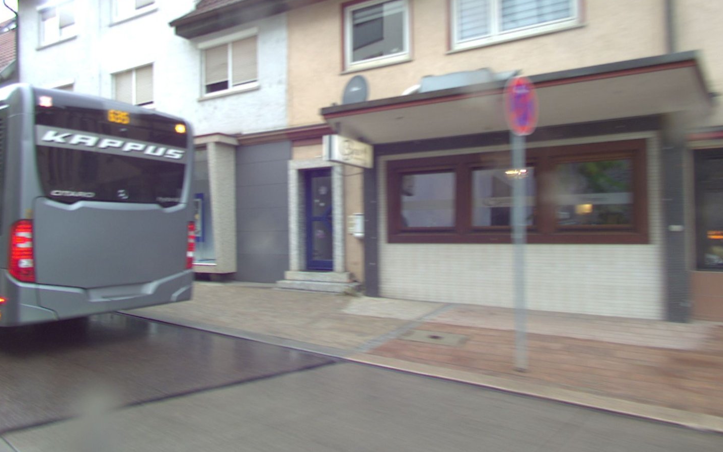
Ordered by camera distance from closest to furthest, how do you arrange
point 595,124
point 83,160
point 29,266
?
point 29,266
point 83,160
point 595,124

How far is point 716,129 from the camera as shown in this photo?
719 centimetres

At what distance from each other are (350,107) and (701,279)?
213 inches

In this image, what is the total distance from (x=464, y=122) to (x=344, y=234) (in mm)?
3325

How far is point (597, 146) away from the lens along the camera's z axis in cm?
772

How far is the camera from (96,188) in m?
5.79

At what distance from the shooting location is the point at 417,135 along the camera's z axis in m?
8.68

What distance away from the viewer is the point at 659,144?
7.38 metres

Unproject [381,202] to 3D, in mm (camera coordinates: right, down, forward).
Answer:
(334, -407, 9234)

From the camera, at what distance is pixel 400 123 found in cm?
815

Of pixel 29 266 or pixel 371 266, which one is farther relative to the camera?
pixel 371 266

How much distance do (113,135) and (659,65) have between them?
6.51 metres

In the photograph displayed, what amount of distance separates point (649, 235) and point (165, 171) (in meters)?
6.75

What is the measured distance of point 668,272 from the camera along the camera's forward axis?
7321mm

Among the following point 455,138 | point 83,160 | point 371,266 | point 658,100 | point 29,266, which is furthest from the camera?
point 371,266

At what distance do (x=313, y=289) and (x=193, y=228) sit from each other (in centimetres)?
327

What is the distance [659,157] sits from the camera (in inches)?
291

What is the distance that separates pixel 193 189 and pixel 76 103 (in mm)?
2006

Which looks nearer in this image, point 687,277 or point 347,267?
point 687,277

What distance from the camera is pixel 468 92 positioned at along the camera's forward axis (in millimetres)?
7019

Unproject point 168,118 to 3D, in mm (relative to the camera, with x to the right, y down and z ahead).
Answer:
(-2682, -1455, 6779)

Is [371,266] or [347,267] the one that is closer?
[371,266]

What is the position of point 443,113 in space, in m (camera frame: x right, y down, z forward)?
(1.21, -1.64, 7.70)
